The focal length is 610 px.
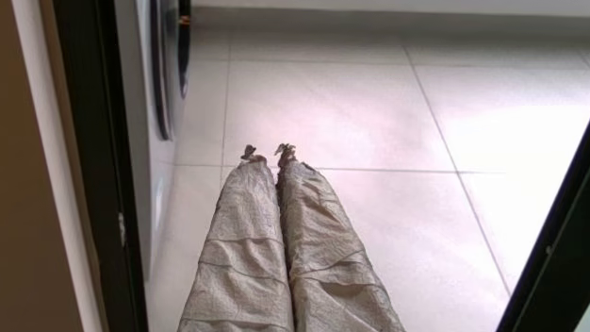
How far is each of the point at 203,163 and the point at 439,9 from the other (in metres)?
1.17

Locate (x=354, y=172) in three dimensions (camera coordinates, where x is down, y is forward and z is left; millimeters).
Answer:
(18, 1563, -147)

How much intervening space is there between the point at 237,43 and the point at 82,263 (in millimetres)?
1538

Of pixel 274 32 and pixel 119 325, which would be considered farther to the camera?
pixel 274 32

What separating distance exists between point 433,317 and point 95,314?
74.4 centimetres

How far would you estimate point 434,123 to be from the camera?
69.24 inches

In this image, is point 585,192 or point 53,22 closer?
point 53,22

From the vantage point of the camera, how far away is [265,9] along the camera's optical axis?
2238mm

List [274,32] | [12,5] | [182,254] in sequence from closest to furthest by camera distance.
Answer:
[12,5] < [182,254] < [274,32]

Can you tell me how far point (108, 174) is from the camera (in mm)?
604

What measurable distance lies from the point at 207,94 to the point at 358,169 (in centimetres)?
54.2

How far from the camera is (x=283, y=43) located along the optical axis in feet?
6.74

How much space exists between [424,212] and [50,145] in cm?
110.3

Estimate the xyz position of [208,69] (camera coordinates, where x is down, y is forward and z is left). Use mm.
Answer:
(-308, 1960, 279)

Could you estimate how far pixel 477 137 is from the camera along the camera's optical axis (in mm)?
1722

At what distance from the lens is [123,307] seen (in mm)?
731

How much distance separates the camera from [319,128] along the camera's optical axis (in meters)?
1.70

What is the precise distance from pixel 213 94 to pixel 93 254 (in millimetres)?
1209

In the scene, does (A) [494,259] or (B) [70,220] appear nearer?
(B) [70,220]

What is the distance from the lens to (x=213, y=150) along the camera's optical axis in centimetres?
158.4

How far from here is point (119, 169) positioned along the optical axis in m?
0.61

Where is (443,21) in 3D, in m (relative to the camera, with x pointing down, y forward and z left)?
(-0.509, 2.272, -0.519)

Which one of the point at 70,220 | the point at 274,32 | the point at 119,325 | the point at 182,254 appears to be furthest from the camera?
the point at 274,32
